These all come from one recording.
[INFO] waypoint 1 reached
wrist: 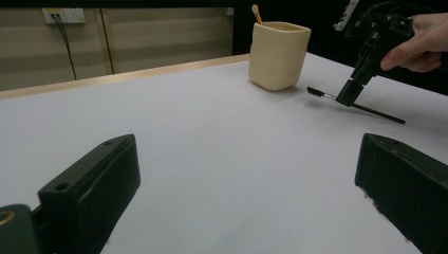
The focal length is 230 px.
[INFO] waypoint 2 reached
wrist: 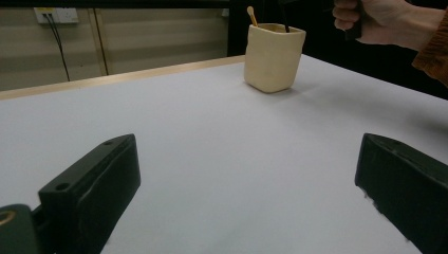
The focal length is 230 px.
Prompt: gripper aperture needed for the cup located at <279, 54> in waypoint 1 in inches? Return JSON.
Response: {"estimate_in": 3.8}

